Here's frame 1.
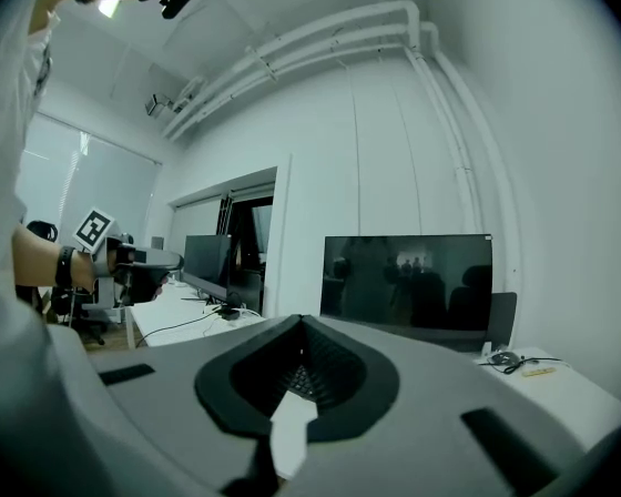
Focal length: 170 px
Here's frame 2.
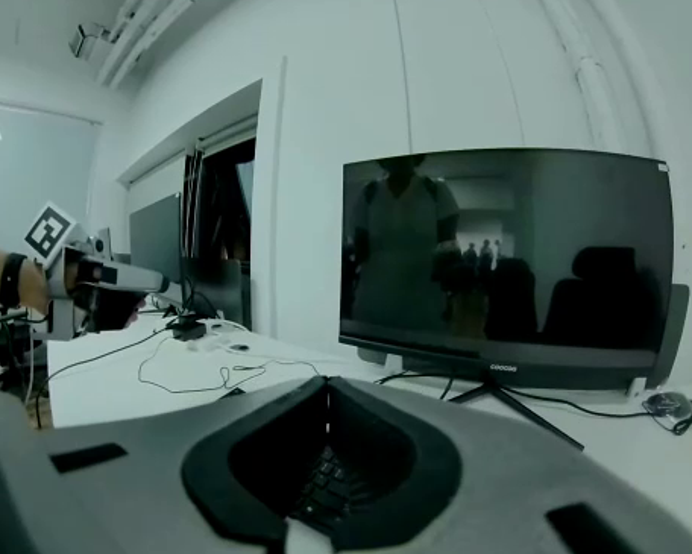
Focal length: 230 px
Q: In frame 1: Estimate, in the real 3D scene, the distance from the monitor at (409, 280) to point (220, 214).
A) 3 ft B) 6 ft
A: B
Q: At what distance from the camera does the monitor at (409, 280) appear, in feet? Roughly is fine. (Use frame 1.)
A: 2 ft
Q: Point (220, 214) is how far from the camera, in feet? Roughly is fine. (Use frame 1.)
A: 5 ft
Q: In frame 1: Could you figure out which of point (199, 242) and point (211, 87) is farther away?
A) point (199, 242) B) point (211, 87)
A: B
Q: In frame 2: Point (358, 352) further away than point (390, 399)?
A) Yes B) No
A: A
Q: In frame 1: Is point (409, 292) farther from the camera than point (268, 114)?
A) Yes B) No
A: B
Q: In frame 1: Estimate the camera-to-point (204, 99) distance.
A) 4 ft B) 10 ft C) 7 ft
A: A
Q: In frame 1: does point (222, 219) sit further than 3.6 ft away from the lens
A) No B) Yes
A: B
